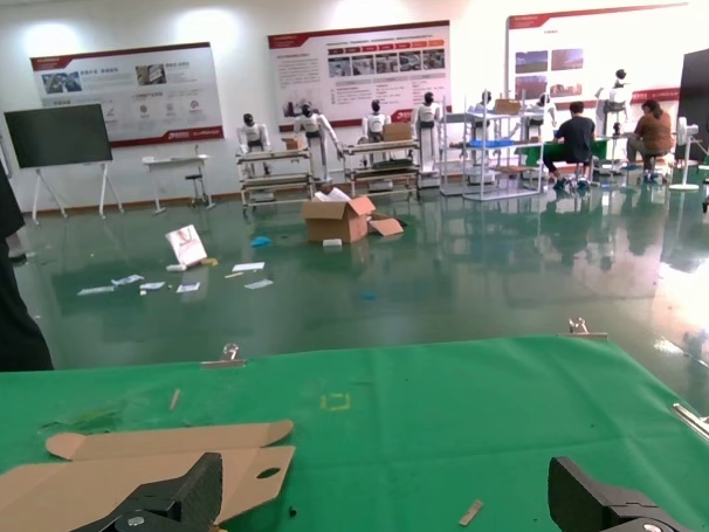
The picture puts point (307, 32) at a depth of 5.90 m.
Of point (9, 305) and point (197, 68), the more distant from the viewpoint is point (197, 68).
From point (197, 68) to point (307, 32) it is 1.51 m.
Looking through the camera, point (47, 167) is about 6.28 m away.
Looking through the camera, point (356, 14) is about 5.85 m away.
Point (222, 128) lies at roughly 6.21 m from the camera.
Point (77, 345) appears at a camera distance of 2.78 m.
